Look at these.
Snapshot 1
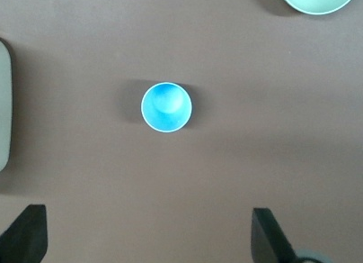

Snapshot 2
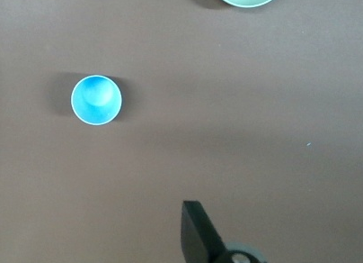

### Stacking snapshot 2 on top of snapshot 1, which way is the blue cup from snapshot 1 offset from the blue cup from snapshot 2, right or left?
right

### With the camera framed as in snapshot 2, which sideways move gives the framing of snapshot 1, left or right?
left

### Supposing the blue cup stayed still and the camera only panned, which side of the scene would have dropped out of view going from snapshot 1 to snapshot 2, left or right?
left

